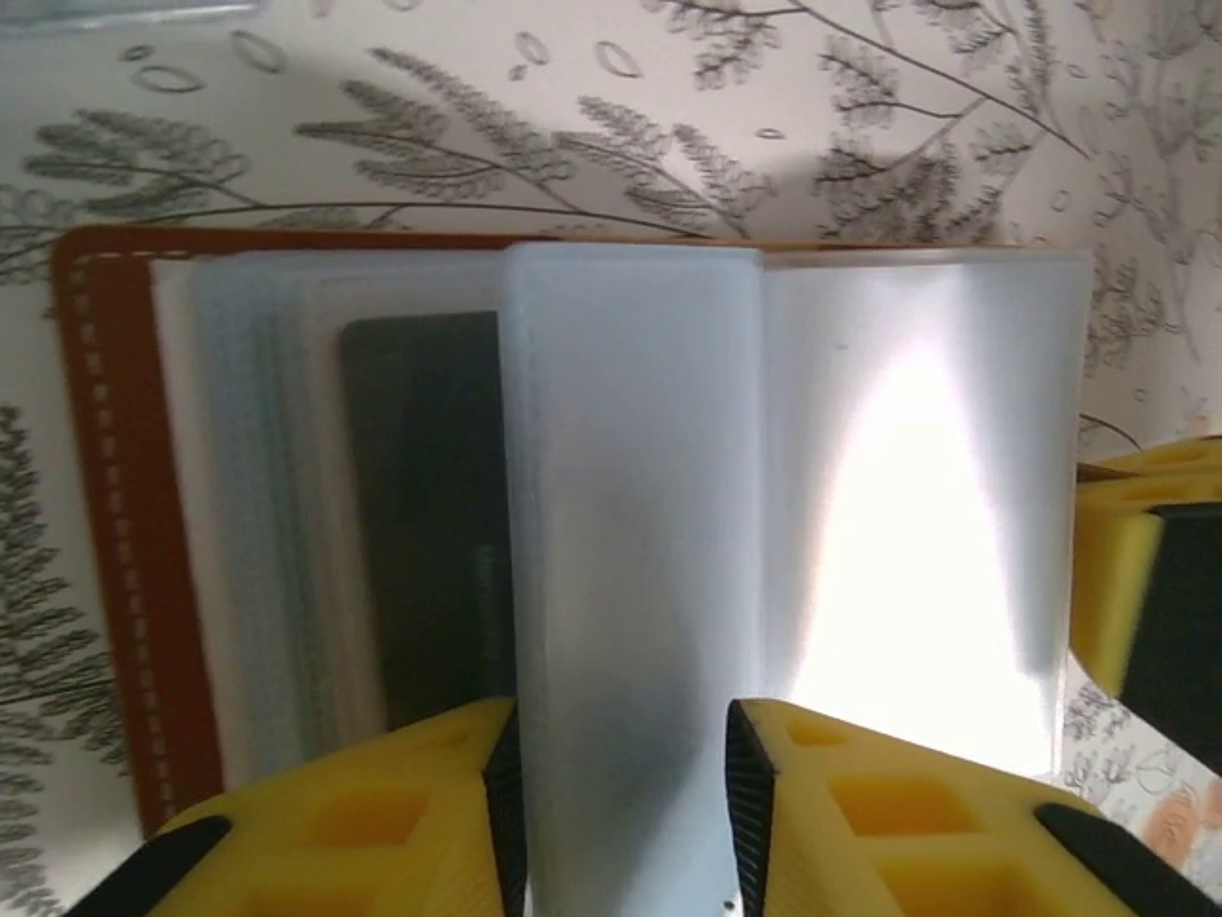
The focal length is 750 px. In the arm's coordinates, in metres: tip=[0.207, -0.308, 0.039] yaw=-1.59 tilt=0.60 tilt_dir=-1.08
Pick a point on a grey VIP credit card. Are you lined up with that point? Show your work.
Grey VIP credit card: at (422, 373)
Spot straight below the gripper: (631, 732)
Gap right in the image: about -0.017 m
Gap up in the image: about 0.045 m
Image right, in the arm's axes = (cos(yaw), sin(yaw)) = (cos(-1.59), sin(-1.59)) = (-0.019, -1.000)
Image up, in the arm's axes = (-sin(yaw), cos(yaw)) = (1.000, -0.019)
Move = gap right * image right + gap up * image up = -0.017 * (-0.019, -1.000) + 0.045 * (1.000, -0.019) = (0.045, 0.016) m
Target = tip + move = (0.207, -0.308) + (0.045, 0.016) = (0.252, -0.292) m
Length of the move = sqrt(0.045^2 + 0.016^2) = 0.048 m
Lined up (within 0.02 m)? 0.048 >= 0.02, so no
